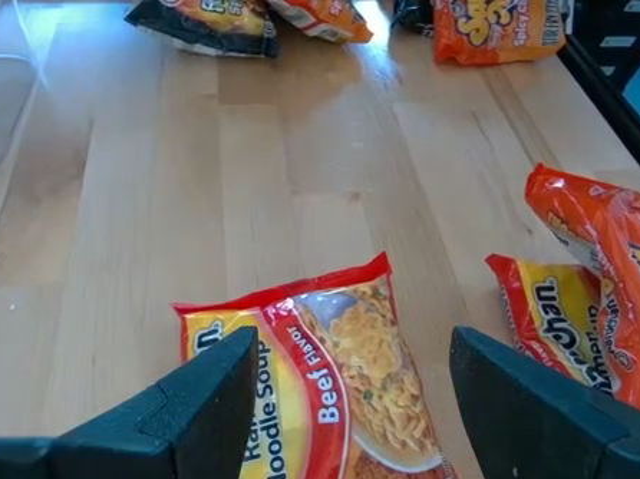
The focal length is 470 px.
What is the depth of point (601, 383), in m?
0.224
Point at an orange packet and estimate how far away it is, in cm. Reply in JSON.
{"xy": [488, 30], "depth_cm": 41.2}
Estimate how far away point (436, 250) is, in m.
0.305
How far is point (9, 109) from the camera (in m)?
0.348
